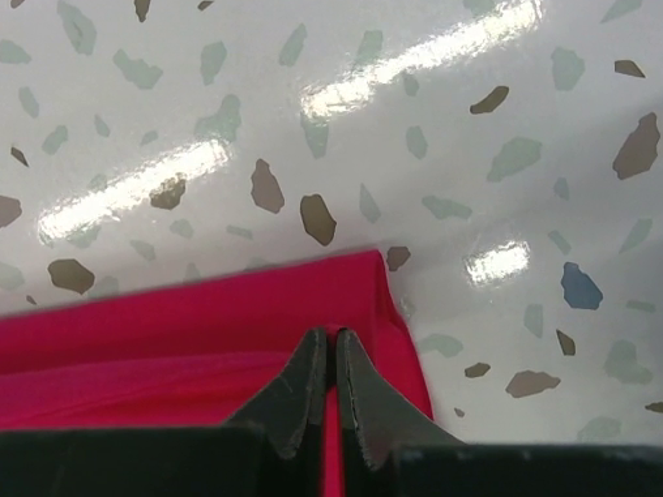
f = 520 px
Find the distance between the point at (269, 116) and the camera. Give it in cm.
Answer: 19.3 cm.
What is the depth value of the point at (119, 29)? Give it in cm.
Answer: 19.3 cm.
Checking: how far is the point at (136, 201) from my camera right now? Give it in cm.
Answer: 20.9 cm.
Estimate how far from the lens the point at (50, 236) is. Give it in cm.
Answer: 21.9 cm.
